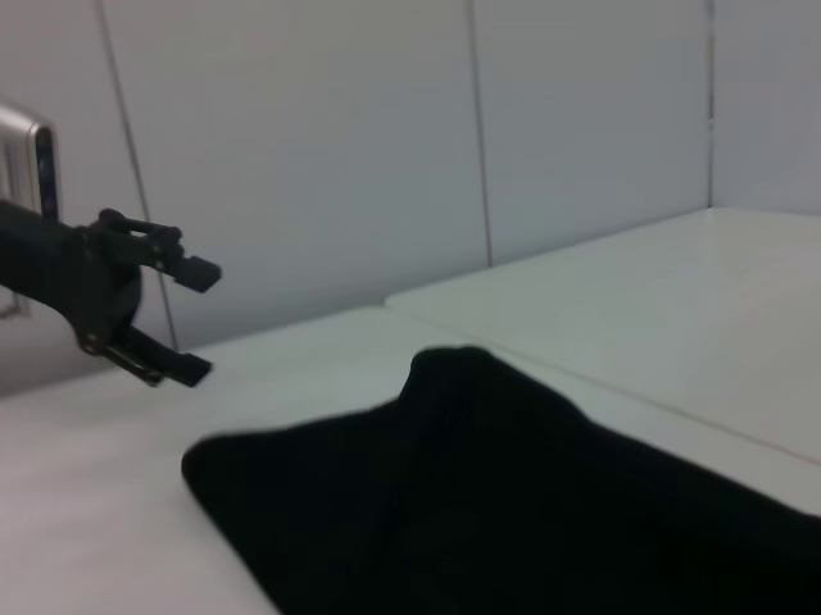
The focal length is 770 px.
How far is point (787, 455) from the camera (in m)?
0.459
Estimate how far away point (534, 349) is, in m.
0.678
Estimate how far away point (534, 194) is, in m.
1.003
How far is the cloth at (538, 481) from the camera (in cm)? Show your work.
Physical size ≈ 32.2 cm
Edges: (187, 481), (731, 481)
Size in the image = 731 - 187 = 544 px
Distance = focal length · physical size / size in the image = 770 · 32.2 / 544 = 45.6 cm
